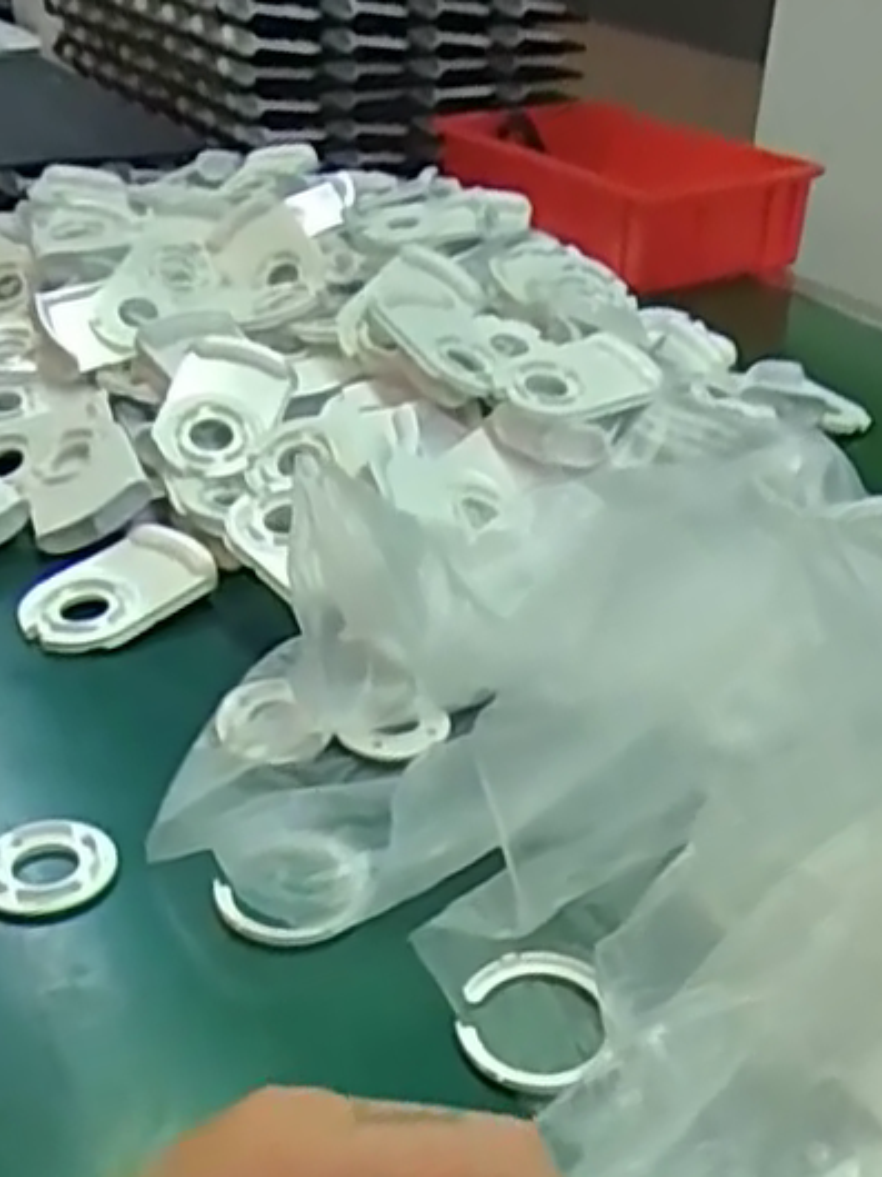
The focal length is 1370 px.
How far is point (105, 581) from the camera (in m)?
0.599
